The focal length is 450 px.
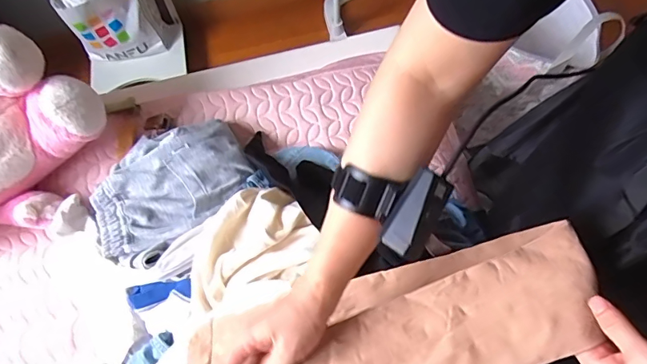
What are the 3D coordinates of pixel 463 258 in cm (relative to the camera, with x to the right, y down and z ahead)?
(14.6, 8.0, 47.2)

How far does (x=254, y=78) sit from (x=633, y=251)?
0.74m

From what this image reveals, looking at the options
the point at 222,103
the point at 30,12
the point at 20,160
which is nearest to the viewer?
the point at 20,160

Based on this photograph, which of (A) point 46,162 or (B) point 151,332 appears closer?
(B) point 151,332

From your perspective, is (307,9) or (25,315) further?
(307,9)

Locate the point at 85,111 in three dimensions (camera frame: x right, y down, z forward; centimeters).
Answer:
(-35.5, -10.4, 67.3)

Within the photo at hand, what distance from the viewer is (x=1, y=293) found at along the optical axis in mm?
721

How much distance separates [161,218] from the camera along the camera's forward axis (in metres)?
0.69

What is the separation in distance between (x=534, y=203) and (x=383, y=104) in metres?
0.31

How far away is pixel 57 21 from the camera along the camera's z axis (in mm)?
1423

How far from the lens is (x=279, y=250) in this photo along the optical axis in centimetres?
62.0

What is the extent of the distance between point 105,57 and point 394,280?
1.21 m

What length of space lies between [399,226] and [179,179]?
0.46 metres

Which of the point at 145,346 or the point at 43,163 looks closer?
the point at 145,346

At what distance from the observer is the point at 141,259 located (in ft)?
2.10

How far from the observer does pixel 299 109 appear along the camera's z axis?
82.8cm

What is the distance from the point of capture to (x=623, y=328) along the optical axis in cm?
34.7

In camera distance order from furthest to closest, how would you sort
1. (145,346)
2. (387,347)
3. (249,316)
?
1. (145,346)
2. (249,316)
3. (387,347)

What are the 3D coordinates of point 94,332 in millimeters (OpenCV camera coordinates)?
(-346, 227, 682)

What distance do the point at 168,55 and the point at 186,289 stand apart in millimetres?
1012

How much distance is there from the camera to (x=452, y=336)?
396 mm

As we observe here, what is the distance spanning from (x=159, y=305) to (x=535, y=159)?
1.818 ft

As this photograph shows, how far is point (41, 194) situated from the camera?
0.74 metres
